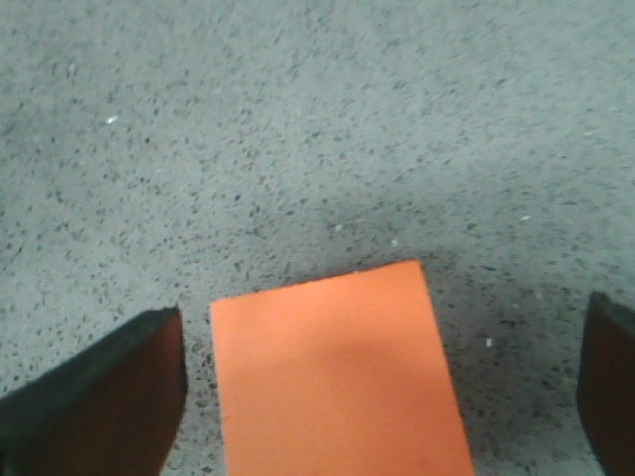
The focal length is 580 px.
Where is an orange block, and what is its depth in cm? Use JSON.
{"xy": [343, 424], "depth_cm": 14.9}
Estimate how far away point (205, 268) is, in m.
0.224
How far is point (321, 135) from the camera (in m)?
0.249
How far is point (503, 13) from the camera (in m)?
0.280
